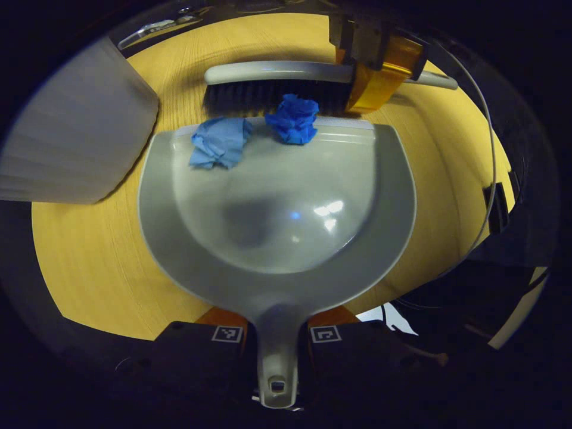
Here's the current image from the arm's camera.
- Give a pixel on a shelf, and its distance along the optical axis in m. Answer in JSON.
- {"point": null, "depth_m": null}
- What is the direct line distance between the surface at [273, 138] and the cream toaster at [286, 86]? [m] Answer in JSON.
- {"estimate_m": null}
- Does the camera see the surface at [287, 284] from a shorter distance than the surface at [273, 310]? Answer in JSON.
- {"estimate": false}
